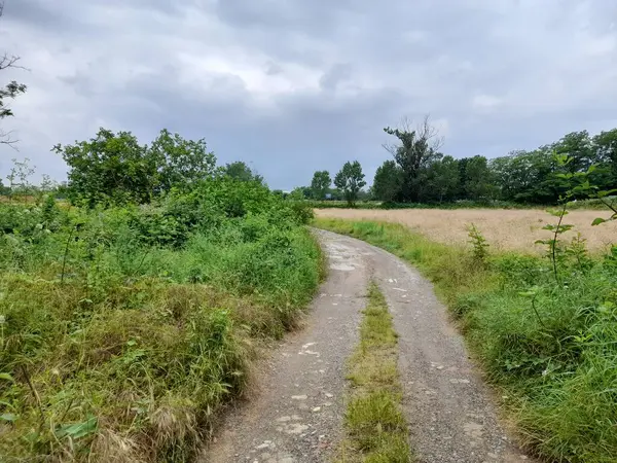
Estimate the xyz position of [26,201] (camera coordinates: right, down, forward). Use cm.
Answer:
(-697, -75, 903)

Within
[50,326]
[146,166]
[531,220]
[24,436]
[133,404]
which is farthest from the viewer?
[531,220]

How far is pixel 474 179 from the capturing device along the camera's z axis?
58.2 meters

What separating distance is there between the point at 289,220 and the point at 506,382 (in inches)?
372

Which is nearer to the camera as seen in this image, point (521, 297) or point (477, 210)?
point (521, 297)

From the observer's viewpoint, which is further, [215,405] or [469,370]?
[469,370]

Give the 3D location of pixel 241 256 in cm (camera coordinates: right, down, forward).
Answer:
(-131, 49, 713)

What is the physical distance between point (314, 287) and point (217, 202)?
15.4 feet

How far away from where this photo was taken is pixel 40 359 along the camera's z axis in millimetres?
3545

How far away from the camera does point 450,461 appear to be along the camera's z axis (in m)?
3.10

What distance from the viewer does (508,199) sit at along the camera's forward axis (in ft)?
206

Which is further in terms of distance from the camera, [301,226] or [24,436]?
[301,226]

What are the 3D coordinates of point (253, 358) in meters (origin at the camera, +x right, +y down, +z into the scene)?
(-0.73, 1.68, 4.83)

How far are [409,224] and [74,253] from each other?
19498 mm

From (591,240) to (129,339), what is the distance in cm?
1510

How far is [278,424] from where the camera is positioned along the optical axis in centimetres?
373

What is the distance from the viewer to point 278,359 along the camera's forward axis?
207 inches

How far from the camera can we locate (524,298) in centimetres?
505

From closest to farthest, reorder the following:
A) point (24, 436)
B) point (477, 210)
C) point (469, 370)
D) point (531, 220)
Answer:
1. point (24, 436)
2. point (469, 370)
3. point (531, 220)
4. point (477, 210)

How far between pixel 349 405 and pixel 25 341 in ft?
11.2

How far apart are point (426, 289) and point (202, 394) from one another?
23.5 ft

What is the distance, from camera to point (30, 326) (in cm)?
385

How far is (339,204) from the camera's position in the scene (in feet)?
201
